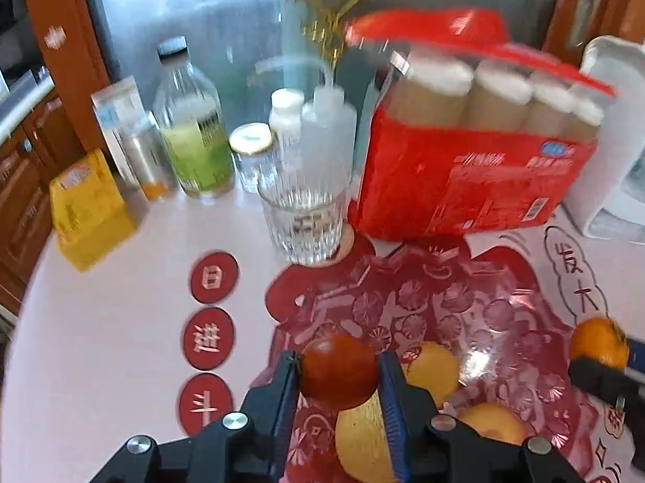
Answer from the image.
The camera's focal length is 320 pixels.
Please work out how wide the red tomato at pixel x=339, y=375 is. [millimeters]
27 mm

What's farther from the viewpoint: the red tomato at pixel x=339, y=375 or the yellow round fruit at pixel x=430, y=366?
the yellow round fruit

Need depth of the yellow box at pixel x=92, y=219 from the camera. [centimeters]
29.4 cm

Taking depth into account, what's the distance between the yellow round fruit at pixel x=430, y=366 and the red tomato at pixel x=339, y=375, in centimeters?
13.9 cm

